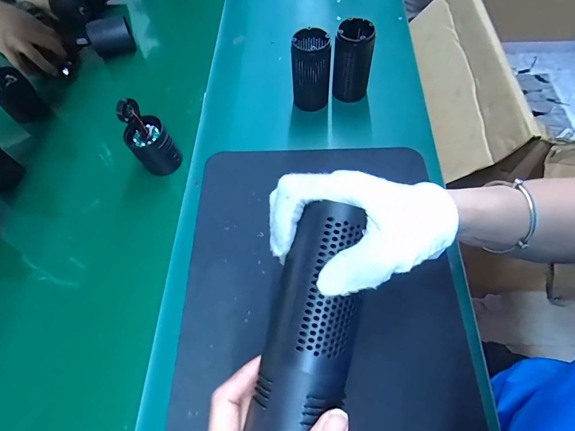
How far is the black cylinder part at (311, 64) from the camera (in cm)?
50.0
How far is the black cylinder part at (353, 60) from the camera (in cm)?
49.8
